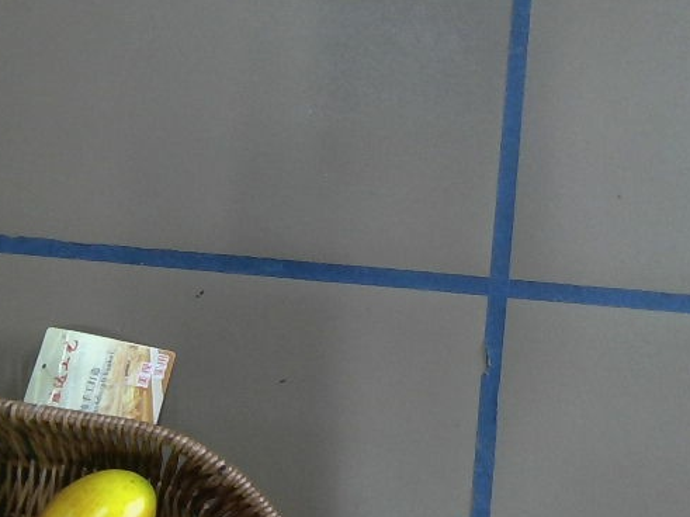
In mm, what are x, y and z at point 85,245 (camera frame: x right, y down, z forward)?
(-142, -7, 354)

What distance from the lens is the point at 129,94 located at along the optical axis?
0.360m

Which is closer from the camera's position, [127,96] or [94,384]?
[94,384]

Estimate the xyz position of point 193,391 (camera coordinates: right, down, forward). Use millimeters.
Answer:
(-81, 71, 346)

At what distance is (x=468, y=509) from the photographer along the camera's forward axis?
33.8cm

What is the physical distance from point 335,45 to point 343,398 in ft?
0.630

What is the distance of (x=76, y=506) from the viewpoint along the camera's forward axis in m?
0.291

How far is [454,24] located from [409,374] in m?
0.192

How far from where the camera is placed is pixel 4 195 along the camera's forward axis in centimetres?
35.7

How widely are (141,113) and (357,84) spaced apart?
0.120 m

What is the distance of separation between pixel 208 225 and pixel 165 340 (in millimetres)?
66

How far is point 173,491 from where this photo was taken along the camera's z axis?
325 mm

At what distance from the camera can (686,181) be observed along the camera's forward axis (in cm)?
34.6

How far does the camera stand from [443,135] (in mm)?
352

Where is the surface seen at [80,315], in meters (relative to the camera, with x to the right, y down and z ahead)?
(-0.143, 0.031, 0.351)

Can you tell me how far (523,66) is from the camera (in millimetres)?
354

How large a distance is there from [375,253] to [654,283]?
5.78 inches

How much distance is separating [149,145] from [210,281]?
3.26 inches

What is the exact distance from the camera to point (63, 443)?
319 mm
